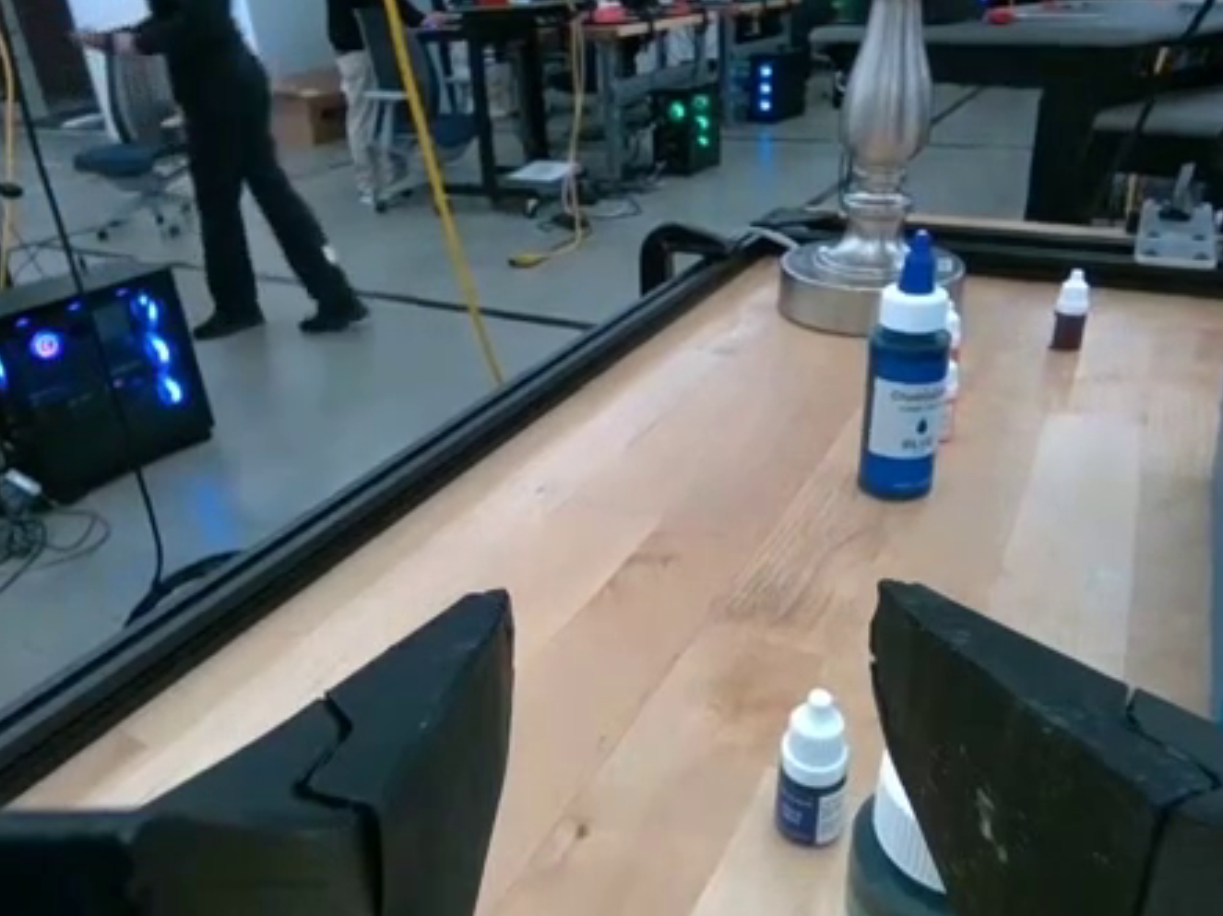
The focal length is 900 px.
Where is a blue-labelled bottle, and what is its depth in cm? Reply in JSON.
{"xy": [911, 344], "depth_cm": 37.9}
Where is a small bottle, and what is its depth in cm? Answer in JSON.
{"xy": [812, 745], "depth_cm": 23.5}
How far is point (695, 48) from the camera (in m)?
3.506
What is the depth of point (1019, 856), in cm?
7.4
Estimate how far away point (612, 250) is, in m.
2.974
